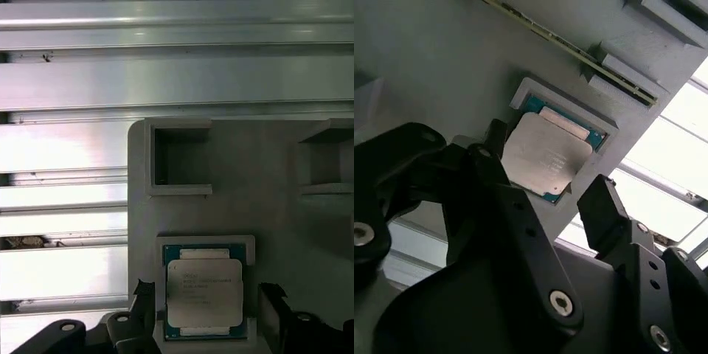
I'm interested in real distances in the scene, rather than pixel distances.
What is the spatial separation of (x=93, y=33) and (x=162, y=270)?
158mm

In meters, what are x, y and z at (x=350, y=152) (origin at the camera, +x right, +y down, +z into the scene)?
(0.104, -0.015, 0.170)

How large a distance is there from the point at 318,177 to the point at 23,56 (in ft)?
0.678

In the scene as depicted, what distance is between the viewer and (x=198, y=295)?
0.535 ft

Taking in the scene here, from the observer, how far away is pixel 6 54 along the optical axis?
0.197 meters

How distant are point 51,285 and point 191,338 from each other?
93mm

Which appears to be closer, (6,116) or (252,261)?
(252,261)

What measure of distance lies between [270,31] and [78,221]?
0.583ft

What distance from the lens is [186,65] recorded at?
19.2 cm

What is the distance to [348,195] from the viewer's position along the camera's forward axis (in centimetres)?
18.1

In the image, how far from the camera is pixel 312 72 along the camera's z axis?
19.2 cm

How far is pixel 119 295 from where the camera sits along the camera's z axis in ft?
0.602

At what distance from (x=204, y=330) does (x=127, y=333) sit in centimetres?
7.9

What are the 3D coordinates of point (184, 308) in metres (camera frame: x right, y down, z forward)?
(0.004, 0.074, 0.163)

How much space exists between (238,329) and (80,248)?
10.7cm

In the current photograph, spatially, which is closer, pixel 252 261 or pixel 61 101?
pixel 252 261

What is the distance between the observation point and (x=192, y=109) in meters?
0.192

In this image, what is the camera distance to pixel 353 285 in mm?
178

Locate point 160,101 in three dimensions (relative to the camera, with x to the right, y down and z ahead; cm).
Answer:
(-1.1, -4.9, 19.1)

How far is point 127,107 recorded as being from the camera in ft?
0.626

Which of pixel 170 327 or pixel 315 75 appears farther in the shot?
pixel 315 75
